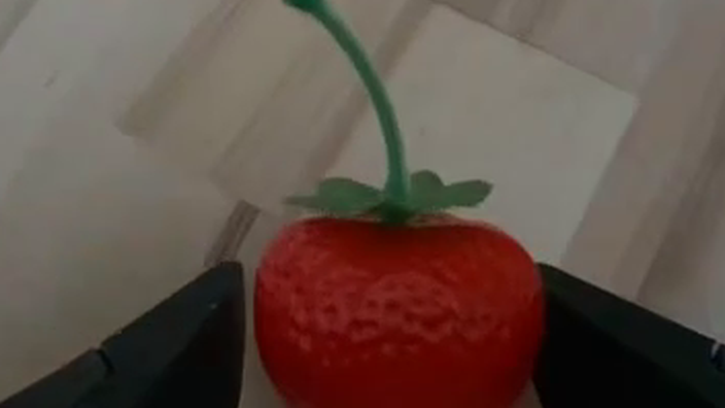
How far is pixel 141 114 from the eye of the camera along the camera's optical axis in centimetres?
12.5

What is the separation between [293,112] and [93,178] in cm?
3.9

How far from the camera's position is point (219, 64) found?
12.7 centimetres

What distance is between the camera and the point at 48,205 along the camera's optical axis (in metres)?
0.121

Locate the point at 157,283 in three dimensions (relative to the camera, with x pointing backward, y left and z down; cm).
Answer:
(-11.7, 3.7, 1.4)

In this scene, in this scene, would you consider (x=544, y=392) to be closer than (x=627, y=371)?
No

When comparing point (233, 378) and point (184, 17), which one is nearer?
point (233, 378)

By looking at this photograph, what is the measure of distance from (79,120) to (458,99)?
72mm

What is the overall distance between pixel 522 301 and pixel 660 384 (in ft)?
0.075

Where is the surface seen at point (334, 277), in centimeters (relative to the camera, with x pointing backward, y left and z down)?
(-9.0, 0.4, 1.0)

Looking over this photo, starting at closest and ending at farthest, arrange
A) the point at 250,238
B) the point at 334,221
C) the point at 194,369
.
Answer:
the point at 194,369, the point at 334,221, the point at 250,238

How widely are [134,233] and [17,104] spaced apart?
0.036 meters

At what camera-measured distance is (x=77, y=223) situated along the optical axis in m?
0.120

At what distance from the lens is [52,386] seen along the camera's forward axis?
0.210 ft

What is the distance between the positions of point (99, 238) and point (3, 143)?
1.11 inches

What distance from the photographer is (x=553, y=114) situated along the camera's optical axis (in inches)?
4.88

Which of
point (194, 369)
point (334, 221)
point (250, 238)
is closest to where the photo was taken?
point (194, 369)

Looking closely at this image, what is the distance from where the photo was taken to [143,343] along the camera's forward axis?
7.5cm

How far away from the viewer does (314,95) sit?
0.125 meters

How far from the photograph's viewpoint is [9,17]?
130 mm

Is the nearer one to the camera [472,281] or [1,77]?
[472,281]

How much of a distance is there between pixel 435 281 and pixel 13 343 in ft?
0.255

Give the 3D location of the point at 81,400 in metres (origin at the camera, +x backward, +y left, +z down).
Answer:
(-0.061, 0.026, 0.018)
